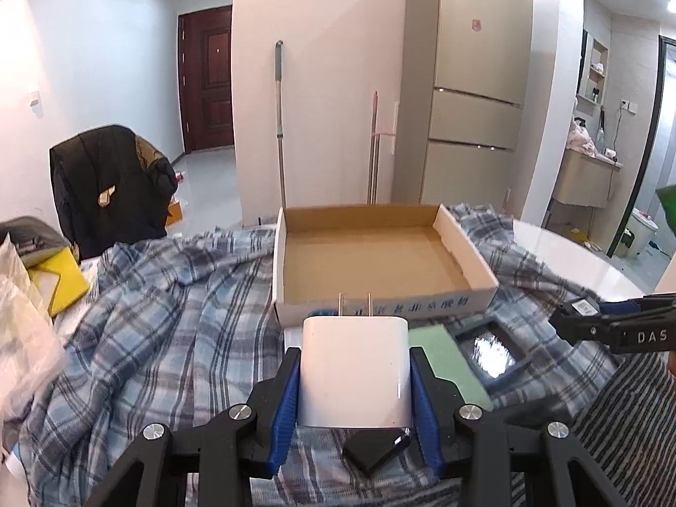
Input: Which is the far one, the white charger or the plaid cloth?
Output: The plaid cloth
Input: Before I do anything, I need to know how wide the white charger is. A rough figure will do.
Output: 4cm
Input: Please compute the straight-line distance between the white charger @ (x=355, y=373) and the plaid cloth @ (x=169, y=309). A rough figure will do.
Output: 28cm
